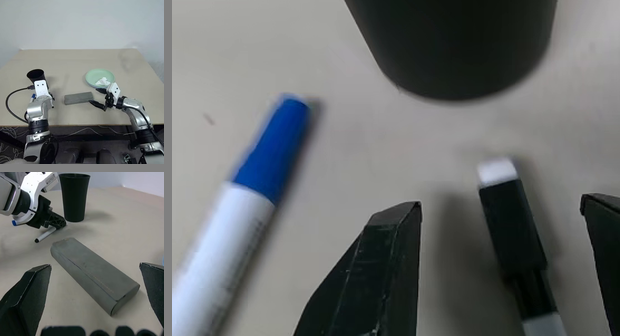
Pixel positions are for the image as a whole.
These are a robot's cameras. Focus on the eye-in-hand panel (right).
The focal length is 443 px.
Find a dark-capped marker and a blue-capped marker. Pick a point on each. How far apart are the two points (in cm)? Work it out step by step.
Dark-capped marker: pixel (515, 253), depth ≈ 11.0 cm
Blue-capped marker: pixel (216, 264), depth ≈ 11.3 cm
Difference in the image plane ≈ 7.7 cm
Depth difference = 11.3 - 11.0 = 0.3 cm
Straight-line distance = √(difference in the image plane² + depth difference²) = √(7.7² + 0.3²) = 7.7 cm
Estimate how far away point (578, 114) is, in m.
0.135
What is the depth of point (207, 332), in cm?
11.0
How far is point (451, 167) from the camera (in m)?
0.130
